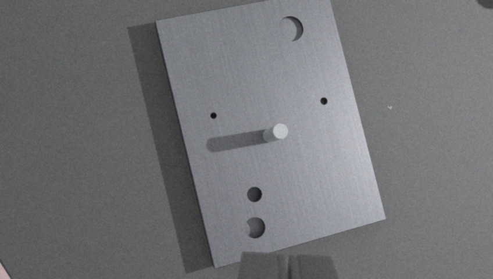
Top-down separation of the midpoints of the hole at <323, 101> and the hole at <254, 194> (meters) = 0.08m
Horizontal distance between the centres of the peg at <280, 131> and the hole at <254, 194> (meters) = 0.04m
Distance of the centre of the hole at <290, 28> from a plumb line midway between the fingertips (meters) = 0.13m
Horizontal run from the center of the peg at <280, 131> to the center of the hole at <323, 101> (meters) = 0.04m
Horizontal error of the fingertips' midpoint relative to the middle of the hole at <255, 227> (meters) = 0.03m
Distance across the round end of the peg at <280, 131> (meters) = 0.01m
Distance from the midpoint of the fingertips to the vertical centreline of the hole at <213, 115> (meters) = 0.06m
